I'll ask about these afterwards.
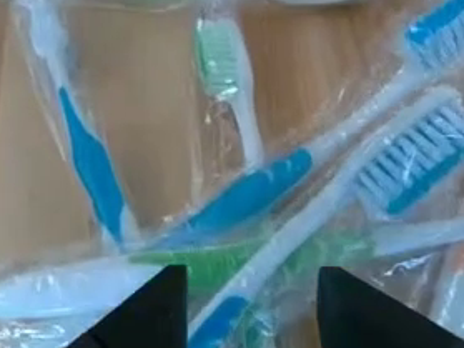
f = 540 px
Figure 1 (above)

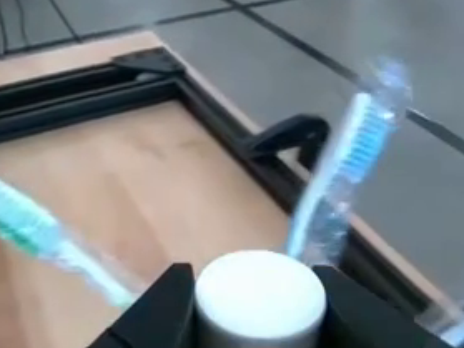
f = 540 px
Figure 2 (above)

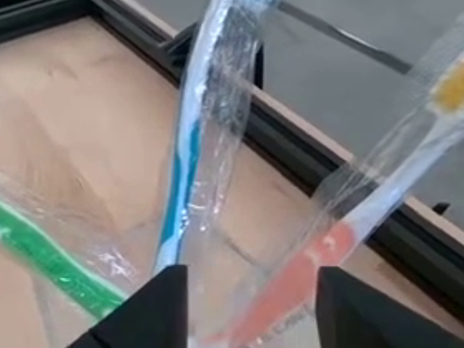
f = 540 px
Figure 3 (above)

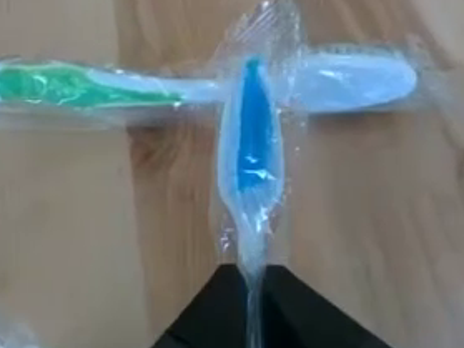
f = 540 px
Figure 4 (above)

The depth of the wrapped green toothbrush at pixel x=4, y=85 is 14.7 centimetres.
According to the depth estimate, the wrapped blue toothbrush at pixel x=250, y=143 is 12.2 centimetres from the camera.
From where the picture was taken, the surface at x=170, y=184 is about 13.4 centimetres away.
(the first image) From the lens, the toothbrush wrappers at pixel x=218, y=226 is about 15.0 centimetres away.
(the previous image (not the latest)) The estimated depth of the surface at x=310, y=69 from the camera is 207.6 centimetres.
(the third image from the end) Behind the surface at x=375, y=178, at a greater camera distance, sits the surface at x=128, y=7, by 127.6 centimetres.
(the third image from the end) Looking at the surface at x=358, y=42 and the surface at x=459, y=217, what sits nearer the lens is the surface at x=459, y=217.
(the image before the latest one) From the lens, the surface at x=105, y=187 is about 30.5 centimetres away.
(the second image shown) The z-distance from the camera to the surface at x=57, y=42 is 275.8 centimetres.
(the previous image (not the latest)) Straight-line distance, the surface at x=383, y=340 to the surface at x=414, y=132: 6.2 centimetres.
